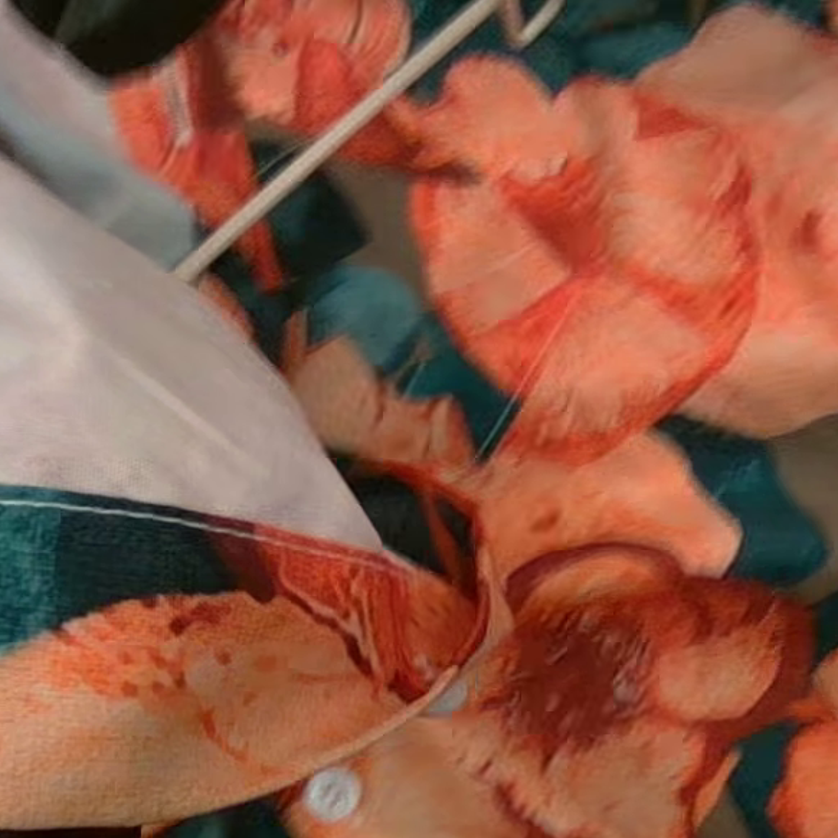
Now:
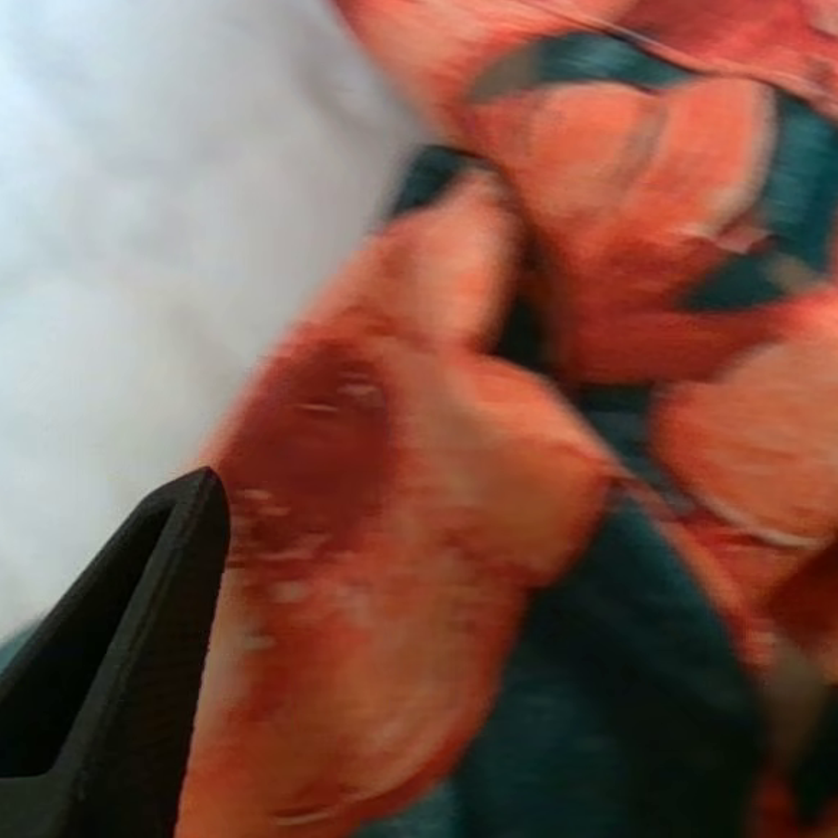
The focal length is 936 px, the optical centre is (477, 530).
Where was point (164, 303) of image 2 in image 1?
out of view
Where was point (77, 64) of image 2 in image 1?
out of view
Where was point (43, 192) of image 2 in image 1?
out of view
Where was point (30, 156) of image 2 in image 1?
out of view
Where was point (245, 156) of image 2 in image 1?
out of view
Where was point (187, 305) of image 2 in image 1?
out of view
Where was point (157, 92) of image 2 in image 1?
out of view
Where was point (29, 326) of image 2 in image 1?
out of view
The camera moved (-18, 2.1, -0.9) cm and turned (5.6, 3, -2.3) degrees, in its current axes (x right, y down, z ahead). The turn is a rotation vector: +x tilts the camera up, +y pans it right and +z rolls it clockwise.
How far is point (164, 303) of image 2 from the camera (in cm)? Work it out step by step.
Same point in image 1: out of view, so can't triangulate
Depth by eye ≈ 20.5 cm
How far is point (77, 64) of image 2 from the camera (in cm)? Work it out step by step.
Same point in image 1: out of view, so can't triangulate
Depth by eye ≈ 21.1 cm
